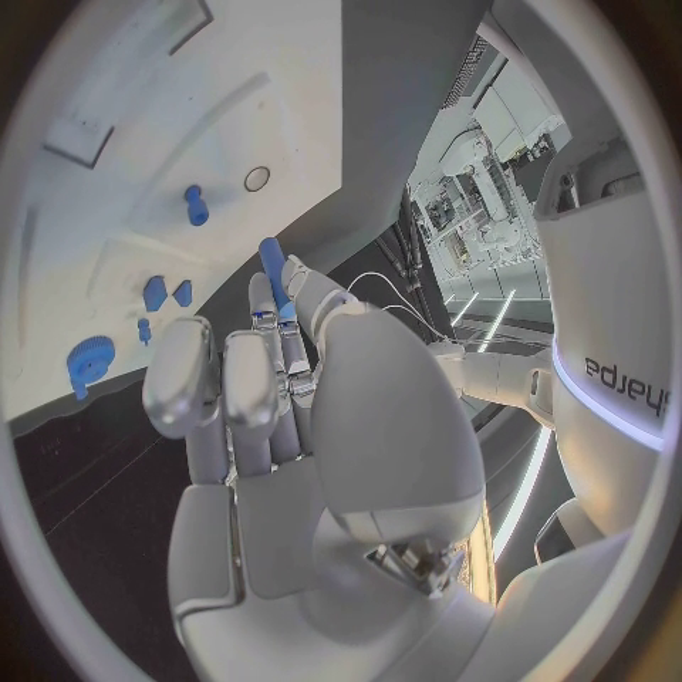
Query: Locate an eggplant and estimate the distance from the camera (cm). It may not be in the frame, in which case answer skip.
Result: skip
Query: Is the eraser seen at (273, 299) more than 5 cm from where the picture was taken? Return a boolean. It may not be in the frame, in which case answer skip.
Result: skip
Query: Camera distance of the spot at pixel (196, 300)? Report lengths in cm. Round it.
Result: It's about 22 cm away.
Query: From the camera, how far is the short upright peg seen at (195, 206)? Report lengths in cm. Round it. It may not be in the frame, in which case answer skip.
Result: About 9 cm.
Query: From this vantage point, how far off is the spot at pixel (233, 165)? Report lengths in cm. Round it.
Result: It's roughly 10 cm from the lens.
